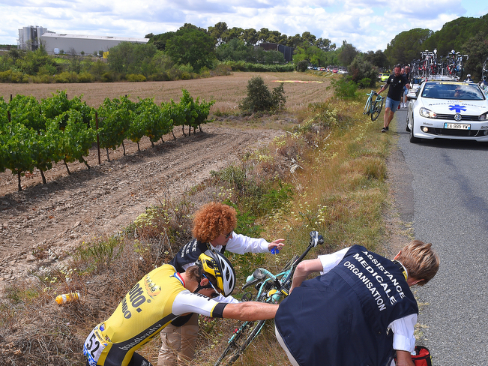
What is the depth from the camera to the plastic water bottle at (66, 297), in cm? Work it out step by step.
Edges: (55, 301), (80, 294)
Actual size across the line of sight ≈ 28.6 cm
Size in pixels = √((80 - 55)² + (301 - 294)²) = 26 px
Focal length ≈ 470 px
Depth = focal length × actual size / size in pixels = 470 × 28.6 / 26 = 517.0 cm
